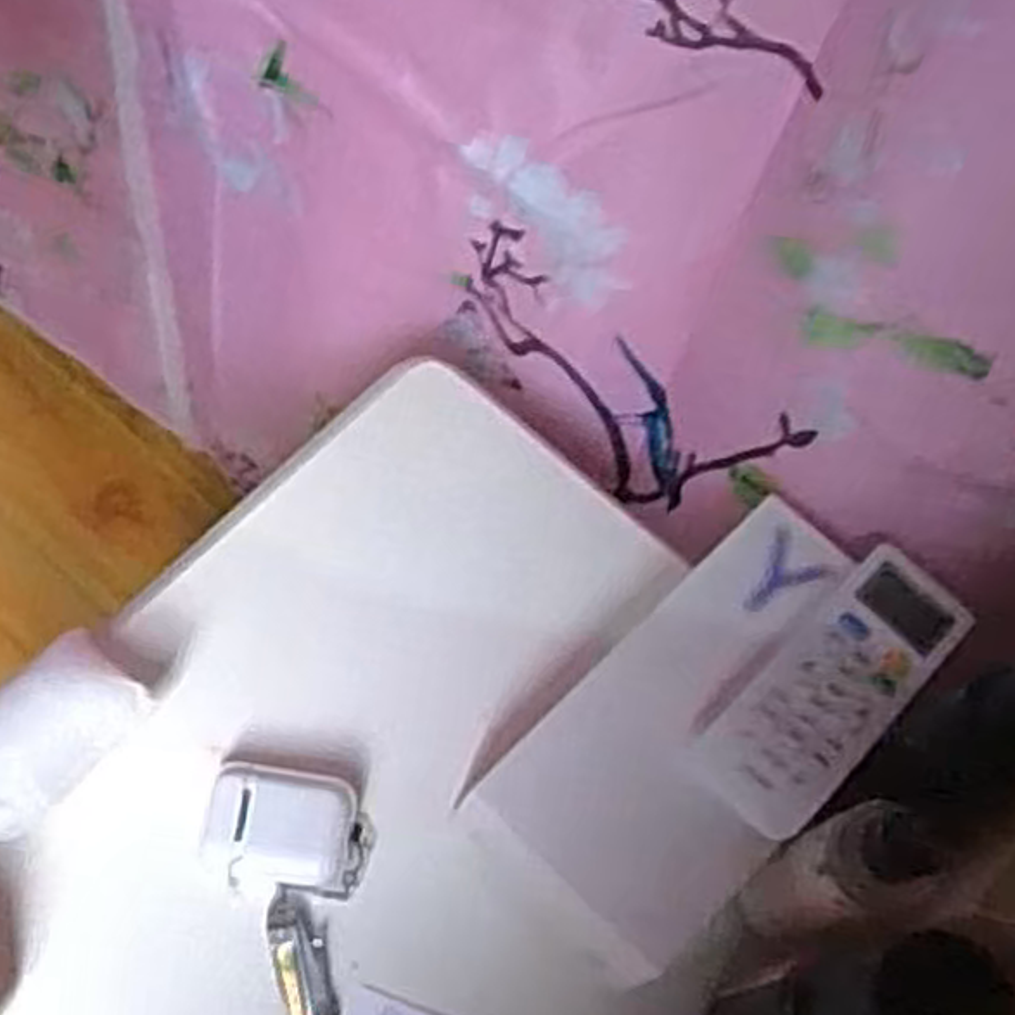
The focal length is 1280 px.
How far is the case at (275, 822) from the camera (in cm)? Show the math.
Opposite edges: (203, 820), (369, 846)
Actual span ≈ 6.8 cm
Apparent span = √((369 − 203)² + (846 − 820)²) = 168 px
Distance = focal length × actual span ÷ apparent span = 1280 × 6.8 ÷ 168 = 51.8 cm
